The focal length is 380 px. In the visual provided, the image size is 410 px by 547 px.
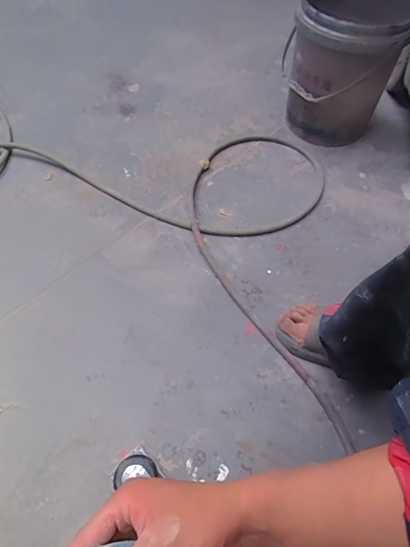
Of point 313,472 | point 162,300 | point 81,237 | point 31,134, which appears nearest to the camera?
point 313,472

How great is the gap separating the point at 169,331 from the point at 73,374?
0.683 ft

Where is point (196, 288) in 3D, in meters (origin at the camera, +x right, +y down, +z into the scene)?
(-0.020, 0.035, 0.859)

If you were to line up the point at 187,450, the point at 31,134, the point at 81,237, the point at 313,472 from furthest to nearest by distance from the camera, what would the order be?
the point at 31,134, the point at 81,237, the point at 187,450, the point at 313,472

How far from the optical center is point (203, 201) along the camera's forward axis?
100.3 centimetres

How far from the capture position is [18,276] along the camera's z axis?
0.857 m

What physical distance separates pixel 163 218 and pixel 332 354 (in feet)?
1.785

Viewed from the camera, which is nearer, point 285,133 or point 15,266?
point 15,266

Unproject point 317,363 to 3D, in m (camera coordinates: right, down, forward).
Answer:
(0.229, 0.183, 0.761)

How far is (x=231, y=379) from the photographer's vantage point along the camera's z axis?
0.744 meters

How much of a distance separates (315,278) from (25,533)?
737 mm

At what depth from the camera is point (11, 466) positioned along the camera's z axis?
66.8 cm

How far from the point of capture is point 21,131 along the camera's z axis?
114.5 centimetres

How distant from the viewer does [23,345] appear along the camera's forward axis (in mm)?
787

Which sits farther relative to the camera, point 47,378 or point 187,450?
point 47,378

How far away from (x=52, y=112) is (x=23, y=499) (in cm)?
105.9

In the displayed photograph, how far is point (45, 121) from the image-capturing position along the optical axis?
1.169 m

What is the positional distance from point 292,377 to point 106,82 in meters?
1.191

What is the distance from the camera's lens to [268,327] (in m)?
0.796

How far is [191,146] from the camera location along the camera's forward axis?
3.684 ft

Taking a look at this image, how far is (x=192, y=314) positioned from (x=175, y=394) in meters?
0.176

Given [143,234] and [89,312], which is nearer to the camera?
[89,312]

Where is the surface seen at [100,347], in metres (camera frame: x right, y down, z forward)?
(-0.218, 0.153, 0.790)
